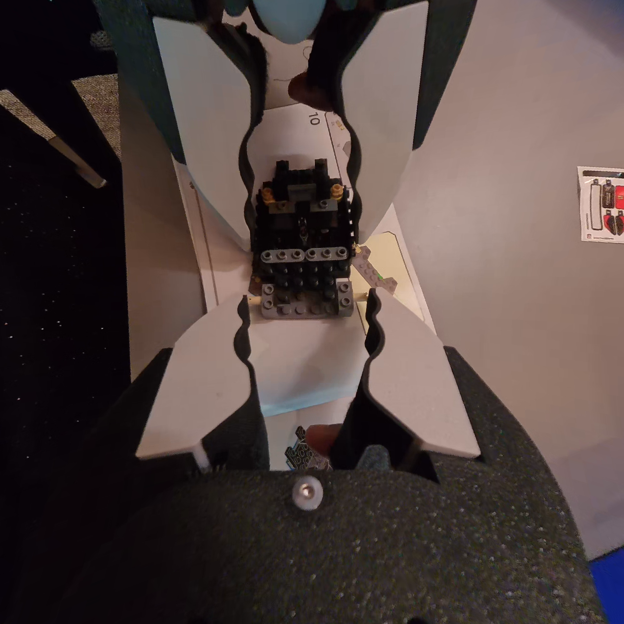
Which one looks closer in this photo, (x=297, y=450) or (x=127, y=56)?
(x=127, y=56)

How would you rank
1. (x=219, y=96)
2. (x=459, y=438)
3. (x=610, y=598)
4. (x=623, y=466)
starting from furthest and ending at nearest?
(x=623, y=466), (x=610, y=598), (x=219, y=96), (x=459, y=438)

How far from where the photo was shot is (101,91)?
0.881m

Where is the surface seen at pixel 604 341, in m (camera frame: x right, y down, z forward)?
(0.192, 0.020, 0.172)

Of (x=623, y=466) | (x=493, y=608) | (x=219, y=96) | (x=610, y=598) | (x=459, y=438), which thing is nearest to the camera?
(x=493, y=608)

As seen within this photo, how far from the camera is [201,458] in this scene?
0.063m

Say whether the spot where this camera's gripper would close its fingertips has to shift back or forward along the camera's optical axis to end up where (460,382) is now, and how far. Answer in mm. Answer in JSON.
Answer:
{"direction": "back", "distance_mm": 67}

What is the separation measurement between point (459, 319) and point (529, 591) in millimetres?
147

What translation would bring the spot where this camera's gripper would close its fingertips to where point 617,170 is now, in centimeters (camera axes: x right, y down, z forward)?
(21.4, -8.9, 3.8)

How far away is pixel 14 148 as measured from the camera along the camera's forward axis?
0.169 m

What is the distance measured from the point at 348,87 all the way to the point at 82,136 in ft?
1.309

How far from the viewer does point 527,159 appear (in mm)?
179

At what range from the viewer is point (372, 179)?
113 mm

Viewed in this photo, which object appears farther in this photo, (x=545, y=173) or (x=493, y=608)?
(x=545, y=173)

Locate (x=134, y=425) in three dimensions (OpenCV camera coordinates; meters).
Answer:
(-0.045, 0.029, 0.066)

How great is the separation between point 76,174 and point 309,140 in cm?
17.3

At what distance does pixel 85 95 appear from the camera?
2.872 feet

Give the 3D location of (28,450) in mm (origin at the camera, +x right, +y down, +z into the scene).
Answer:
(-166, 81, 153)

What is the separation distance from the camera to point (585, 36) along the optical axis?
0.621 feet

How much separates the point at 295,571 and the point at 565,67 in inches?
12.48

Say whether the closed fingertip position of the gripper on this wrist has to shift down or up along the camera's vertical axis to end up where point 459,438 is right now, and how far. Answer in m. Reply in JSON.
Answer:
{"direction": "down", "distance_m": 0.040}

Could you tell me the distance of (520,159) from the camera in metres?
0.179

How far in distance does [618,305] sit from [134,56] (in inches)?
11.16

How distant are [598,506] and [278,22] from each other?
300mm

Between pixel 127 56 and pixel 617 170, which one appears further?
pixel 617 170

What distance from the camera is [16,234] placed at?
15.2cm

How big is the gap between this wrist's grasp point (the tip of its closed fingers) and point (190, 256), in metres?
0.079
